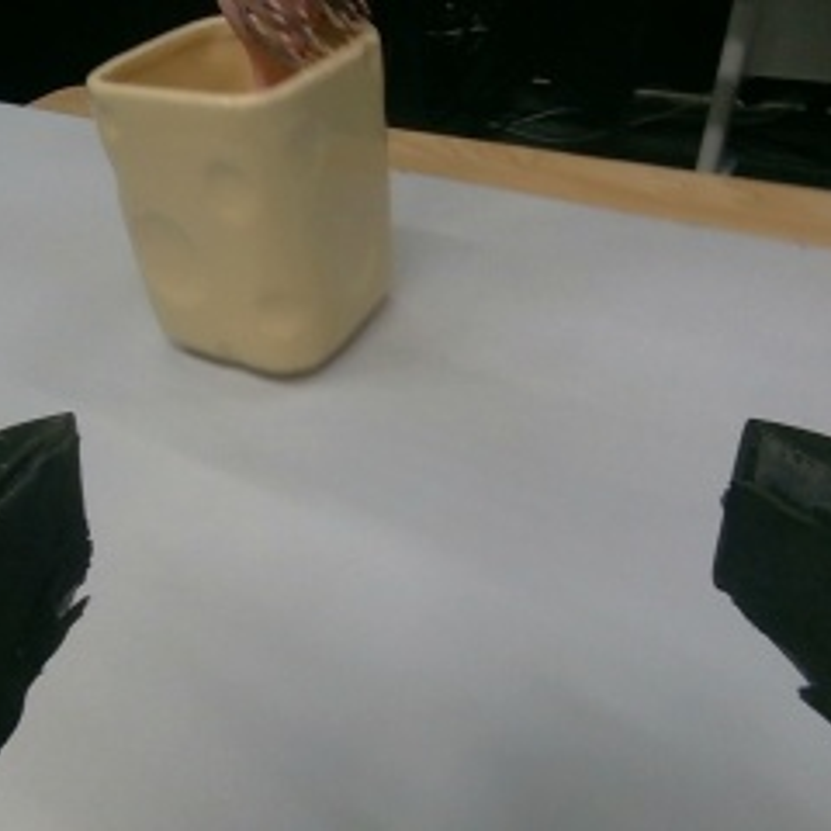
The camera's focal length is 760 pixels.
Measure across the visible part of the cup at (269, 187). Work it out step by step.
Actual size ≈ 9.9 cm
Opposite edges: (118, 196), (388, 181)
Size in the image = sqrt((388 - 118)^2 + (196 - 181)^2) = 270 px
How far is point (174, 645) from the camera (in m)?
0.213
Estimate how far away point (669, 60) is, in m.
1.481
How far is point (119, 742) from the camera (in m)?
0.193
